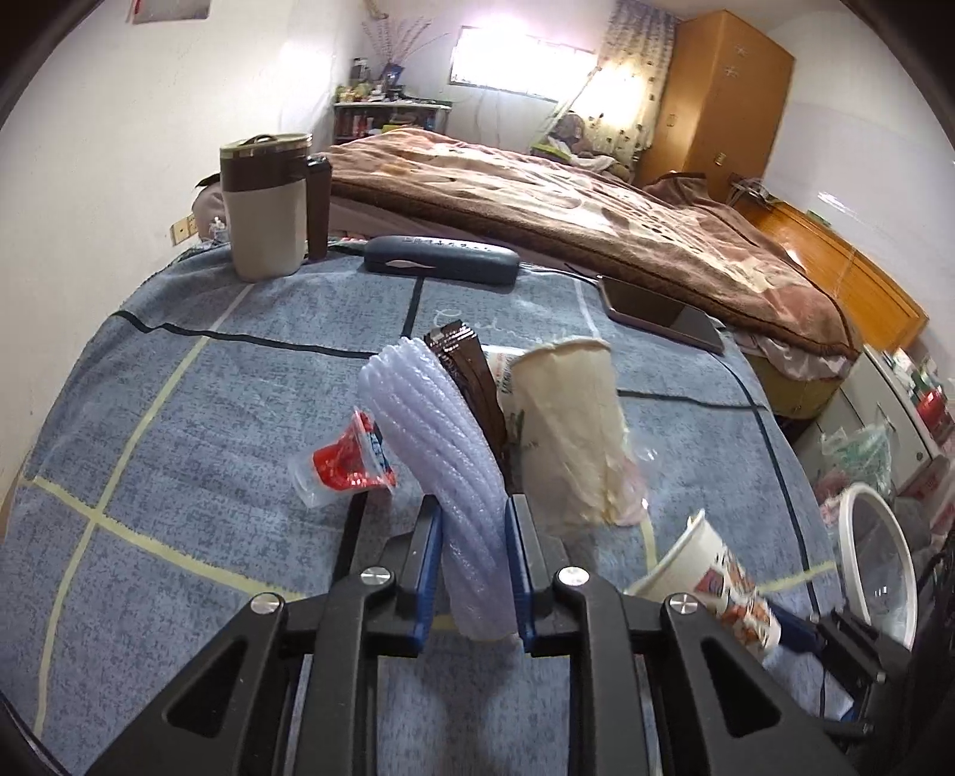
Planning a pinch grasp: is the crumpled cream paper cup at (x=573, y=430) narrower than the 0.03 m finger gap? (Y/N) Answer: N
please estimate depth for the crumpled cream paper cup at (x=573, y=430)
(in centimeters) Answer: 14.8 cm
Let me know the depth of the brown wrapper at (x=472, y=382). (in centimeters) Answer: 15.2 cm
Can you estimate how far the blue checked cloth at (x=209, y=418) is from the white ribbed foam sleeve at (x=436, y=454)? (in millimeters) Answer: 156 mm
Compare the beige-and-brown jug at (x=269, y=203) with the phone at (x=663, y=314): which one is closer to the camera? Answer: the beige-and-brown jug
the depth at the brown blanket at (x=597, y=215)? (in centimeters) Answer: 87.5 cm
